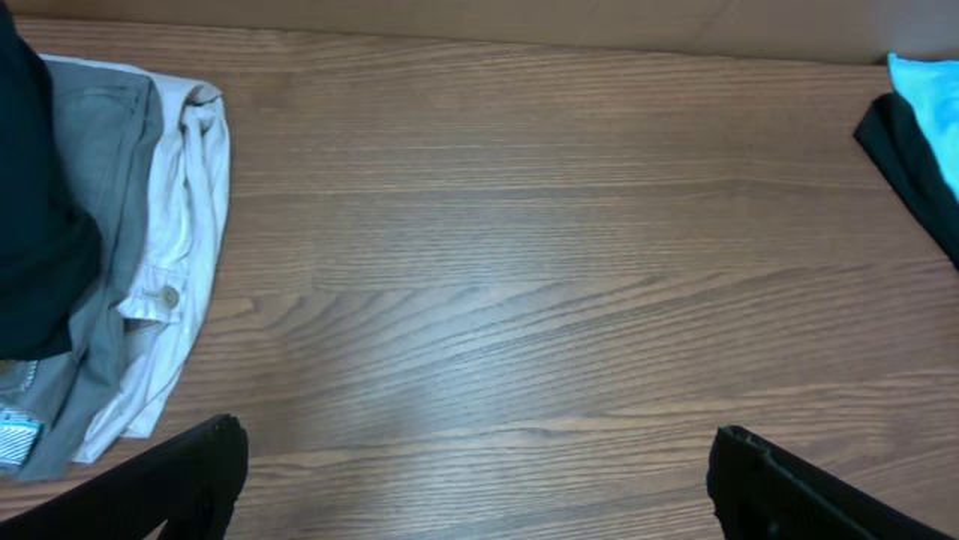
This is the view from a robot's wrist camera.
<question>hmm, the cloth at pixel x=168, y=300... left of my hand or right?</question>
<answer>The answer is left.</answer>
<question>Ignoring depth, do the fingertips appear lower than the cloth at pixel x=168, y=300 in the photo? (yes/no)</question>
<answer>Yes.</answer>
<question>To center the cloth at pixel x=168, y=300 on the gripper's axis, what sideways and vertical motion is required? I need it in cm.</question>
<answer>Move 22.6 cm left and 10.1 cm down.</answer>
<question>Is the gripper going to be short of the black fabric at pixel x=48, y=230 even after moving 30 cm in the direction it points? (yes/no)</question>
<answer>no</answer>
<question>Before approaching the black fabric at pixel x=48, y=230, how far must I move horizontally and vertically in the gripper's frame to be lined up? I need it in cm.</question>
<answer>You'd move 23.3 cm left and 2.3 cm down.</answer>
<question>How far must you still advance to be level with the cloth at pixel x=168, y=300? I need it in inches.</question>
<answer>Roughly 9.2 in.</answer>
